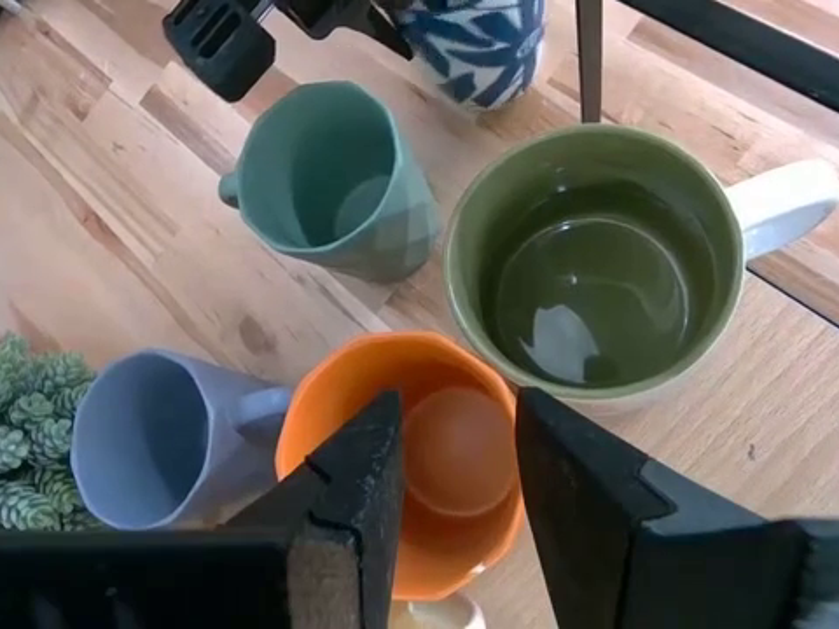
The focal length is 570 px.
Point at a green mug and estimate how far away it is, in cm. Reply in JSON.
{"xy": [325, 189], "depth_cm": 34.6}
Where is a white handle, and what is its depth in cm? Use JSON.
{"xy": [789, 198], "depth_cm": 17.8}
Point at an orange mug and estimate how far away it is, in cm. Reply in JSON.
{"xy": [462, 500], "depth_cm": 26.8}
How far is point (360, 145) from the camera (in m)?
0.325
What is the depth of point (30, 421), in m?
0.294
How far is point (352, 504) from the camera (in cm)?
6.3
